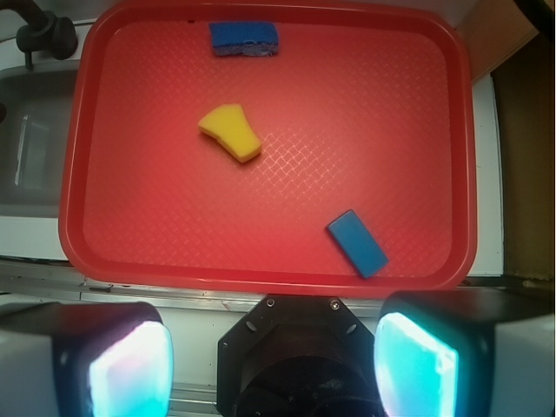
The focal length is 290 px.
### For the point at (136, 76) and the point at (265, 327), whose distance to the camera is larger?
The point at (136, 76).

### Report the depth value at the blue block at pixel (358, 243).
~27.0 cm.

### what depth is the point at (206, 321) at
~28.5 cm.

### I need the actual distance from the blue block at pixel (358, 243) to the point at (195, 148), not the on-screen one.
~18.9 cm.

### What is the distance between the camera and the point at (195, 148)?
~29.8 cm.

### What depth does the camera see the point at (518, 150) at?
~27.3 cm.

